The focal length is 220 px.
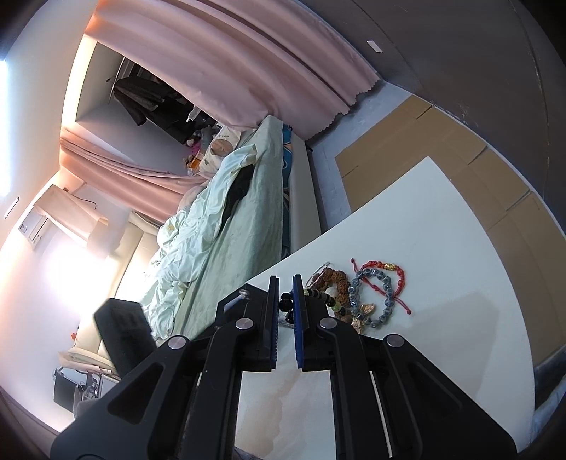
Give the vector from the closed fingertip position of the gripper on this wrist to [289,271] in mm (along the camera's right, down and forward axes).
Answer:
(10, 45, 255)

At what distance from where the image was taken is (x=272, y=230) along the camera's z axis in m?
0.707

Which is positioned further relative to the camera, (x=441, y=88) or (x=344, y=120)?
(x=344, y=120)

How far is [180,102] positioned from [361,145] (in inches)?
84.55

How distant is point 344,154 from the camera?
4.215 feet

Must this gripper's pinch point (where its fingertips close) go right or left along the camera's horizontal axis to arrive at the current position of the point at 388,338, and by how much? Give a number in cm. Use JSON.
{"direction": "right", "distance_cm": 3.8}

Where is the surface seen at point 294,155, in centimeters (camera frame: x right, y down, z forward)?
(6.4, -42.4, 125.3)

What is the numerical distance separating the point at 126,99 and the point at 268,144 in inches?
74.19

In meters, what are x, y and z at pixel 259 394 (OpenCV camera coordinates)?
(-0.039, 0.271, 0.274)

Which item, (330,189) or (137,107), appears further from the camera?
(137,107)

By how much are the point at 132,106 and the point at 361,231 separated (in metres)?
2.485

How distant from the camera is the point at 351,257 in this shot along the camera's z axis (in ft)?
0.946

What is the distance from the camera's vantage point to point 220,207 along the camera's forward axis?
87.7 centimetres

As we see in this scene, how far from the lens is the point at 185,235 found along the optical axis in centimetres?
134.1

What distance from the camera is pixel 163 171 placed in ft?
6.370

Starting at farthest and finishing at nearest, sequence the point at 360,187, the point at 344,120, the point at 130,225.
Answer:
the point at 130,225 > the point at 344,120 > the point at 360,187

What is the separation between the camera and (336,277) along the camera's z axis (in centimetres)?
27.0

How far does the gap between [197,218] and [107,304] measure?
125.2 centimetres

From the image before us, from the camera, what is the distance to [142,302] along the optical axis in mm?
1214

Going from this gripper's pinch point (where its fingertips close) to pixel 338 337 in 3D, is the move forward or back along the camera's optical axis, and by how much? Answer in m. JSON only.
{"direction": "back", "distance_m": 0.060}

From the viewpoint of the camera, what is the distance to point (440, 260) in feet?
0.590

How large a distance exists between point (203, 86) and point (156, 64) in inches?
17.91

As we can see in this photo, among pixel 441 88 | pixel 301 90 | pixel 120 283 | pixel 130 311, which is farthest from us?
pixel 120 283

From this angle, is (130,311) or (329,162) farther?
(329,162)

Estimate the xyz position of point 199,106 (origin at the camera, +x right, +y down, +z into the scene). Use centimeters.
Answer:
(-62.0, -88.5, 134.3)

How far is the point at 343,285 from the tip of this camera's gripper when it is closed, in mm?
149

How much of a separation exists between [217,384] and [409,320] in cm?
20.2
